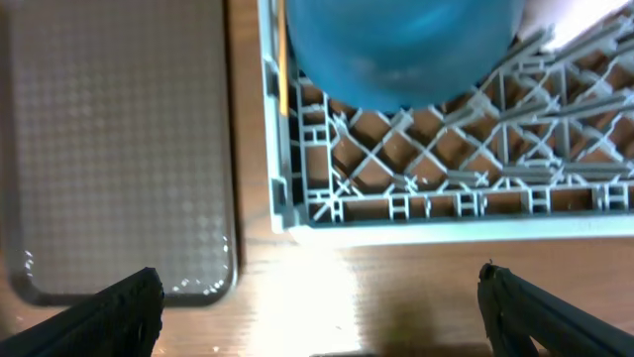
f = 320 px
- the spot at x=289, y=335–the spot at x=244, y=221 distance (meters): 0.138
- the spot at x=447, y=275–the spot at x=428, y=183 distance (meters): 0.099
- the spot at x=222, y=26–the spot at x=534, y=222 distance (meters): 0.381
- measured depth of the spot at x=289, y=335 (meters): 0.360
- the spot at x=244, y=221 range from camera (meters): 0.365
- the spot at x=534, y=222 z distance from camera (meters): 0.297
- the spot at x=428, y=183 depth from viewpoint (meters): 0.334
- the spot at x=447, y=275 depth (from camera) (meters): 0.337
